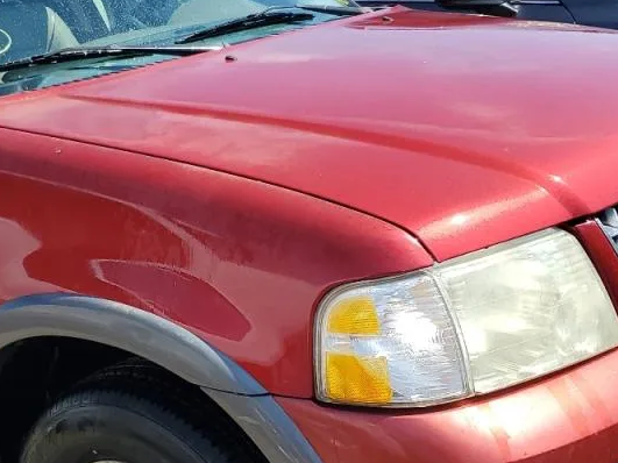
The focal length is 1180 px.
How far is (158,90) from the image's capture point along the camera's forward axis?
2671mm

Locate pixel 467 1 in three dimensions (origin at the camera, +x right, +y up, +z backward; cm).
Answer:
(53, 78, -417)

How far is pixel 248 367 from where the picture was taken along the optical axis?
207 cm

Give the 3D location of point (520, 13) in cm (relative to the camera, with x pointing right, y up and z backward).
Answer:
(87, 91, -512)

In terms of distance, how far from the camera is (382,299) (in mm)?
1987

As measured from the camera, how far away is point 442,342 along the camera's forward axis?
199 centimetres

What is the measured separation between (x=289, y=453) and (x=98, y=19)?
1.53 metres

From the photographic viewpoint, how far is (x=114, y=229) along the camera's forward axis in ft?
7.36

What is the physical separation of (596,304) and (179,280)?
73cm

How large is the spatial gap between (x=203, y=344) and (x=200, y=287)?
103 mm

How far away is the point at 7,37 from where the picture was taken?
2942 mm

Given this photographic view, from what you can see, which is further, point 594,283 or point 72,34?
point 72,34

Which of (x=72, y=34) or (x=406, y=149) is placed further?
(x=72, y=34)

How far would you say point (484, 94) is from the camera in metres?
2.52

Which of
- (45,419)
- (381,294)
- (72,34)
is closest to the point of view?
(381,294)

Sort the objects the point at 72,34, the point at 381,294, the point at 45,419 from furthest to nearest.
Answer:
the point at 72,34, the point at 45,419, the point at 381,294

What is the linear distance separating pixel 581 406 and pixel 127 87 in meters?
1.26

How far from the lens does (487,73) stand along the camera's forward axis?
8.77 feet

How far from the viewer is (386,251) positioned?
1967 mm

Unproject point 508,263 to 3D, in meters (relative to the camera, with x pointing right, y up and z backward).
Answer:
(0.33, -0.06, -2.07)

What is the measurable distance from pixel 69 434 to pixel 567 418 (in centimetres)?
98

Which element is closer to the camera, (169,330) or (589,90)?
(169,330)

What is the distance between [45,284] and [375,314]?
2.44ft
